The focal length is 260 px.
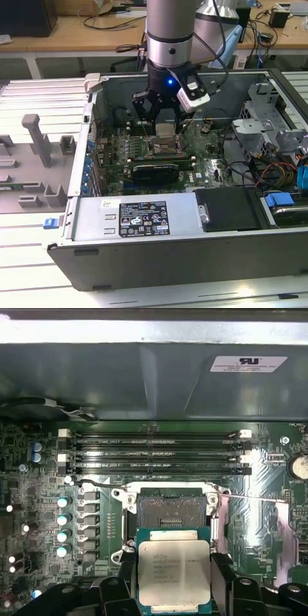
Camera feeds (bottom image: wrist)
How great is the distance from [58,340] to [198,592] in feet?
0.477

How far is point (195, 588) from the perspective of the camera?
0.488 ft

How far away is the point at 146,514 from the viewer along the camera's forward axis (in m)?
0.216

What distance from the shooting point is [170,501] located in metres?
0.217

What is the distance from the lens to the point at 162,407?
0.188 m

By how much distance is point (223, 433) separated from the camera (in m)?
0.218

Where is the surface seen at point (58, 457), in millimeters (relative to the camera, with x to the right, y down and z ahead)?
(-77, -3, 206)

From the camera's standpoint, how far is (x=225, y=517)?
20.4cm

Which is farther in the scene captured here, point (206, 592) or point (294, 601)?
point (206, 592)

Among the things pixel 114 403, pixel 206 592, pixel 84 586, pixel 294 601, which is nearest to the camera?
pixel 294 601

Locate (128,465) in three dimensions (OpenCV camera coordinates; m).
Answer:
(-0.022, 0.003, 0.221)

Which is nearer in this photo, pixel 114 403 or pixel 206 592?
pixel 206 592

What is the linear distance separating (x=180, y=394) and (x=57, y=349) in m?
0.085

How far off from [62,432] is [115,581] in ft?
0.440

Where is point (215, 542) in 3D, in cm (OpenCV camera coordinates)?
(5.1, 6.7, 21.1)

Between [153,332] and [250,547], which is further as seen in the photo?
[250,547]

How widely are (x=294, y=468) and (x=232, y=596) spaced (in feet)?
0.497

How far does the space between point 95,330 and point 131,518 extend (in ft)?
0.548

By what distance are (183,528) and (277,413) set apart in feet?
0.398

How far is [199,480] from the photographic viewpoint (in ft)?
0.717

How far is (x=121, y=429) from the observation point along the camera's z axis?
22.3 centimetres

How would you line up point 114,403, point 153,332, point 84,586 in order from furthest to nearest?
point 84,586 → point 114,403 → point 153,332

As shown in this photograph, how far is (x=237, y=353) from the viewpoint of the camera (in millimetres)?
103
